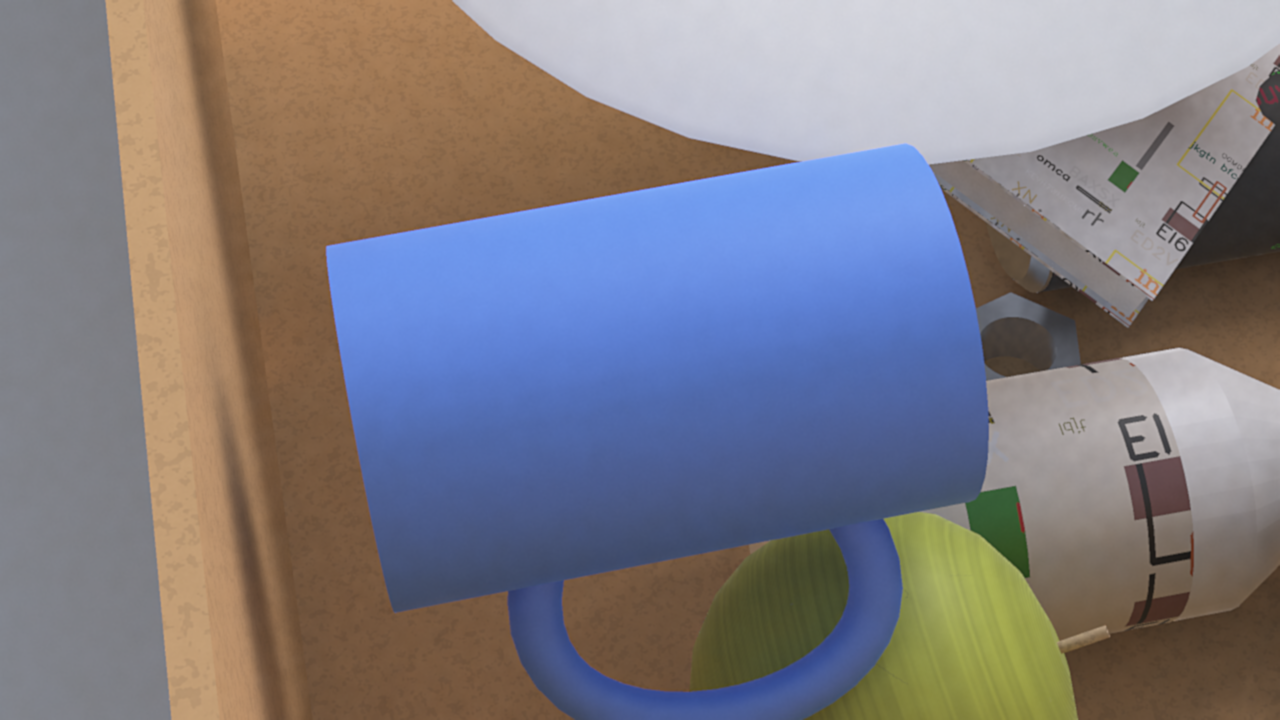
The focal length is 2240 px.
The camera sees the mug at x=667, y=401 at a depth of 14.8 inches.
The distance separating the mug at x=667, y=401 and the spot at x=376, y=437 is roughly 1.9 inches.
The distance between the camera and the spot at x=376, y=437 comes out to 14.6 inches.
In this image, the depth of the spot at x=1191, y=582 is roughly 20.2 inches.
In camera coordinates, the spot at x=28, y=565 has a depth of 22.3 inches.
In the real scene, the spot at x=747, y=442 and the spot at x=1182, y=150 are separated by 9.3 inches, point to point.
Ranking the spot at x=79, y=352 and the spot at x=747, y=442 by depth, the farther comes out as the spot at x=79, y=352.
